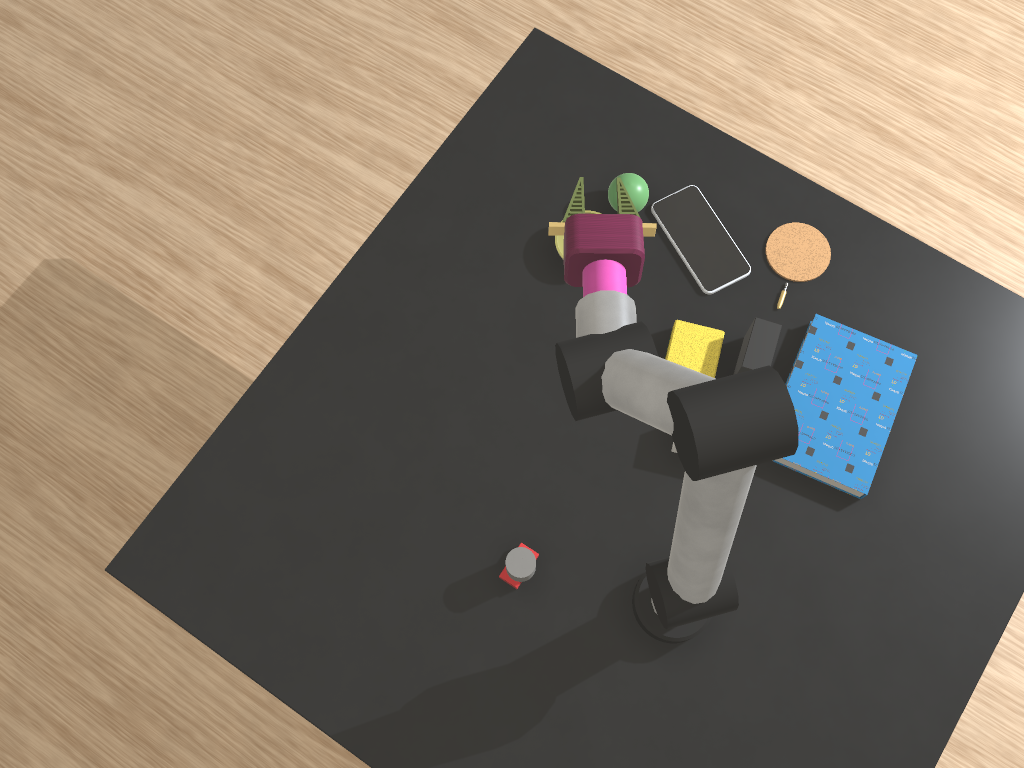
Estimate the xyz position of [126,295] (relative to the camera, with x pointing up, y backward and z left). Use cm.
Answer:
(19.0, -220.2, 82.9)

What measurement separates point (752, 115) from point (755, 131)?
42 mm

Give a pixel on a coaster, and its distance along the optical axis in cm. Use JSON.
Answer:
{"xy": [798, 252], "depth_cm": 141.1}

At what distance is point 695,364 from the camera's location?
1.333 meters

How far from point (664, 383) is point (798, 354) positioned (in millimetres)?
597

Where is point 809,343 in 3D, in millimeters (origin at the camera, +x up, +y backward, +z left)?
(53, -1344, -391)

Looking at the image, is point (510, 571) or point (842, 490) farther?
point (842, 490)

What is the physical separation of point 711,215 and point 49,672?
4.906 feet

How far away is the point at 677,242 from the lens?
4.636 feet

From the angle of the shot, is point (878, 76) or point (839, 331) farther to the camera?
point (878, 76)

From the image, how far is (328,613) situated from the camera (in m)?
1.263

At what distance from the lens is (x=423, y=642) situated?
4.105 ft

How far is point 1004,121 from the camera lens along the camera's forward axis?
232.3 cm

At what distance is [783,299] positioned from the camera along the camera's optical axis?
1.387 m

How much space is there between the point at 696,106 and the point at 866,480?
1.300m

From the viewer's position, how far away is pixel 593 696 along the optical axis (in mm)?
1229

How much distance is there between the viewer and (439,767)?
1205mm

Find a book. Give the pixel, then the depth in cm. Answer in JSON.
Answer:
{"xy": [844, 403], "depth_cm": 131.7}

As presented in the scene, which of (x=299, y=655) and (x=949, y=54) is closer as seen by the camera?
(x=299, y=655)
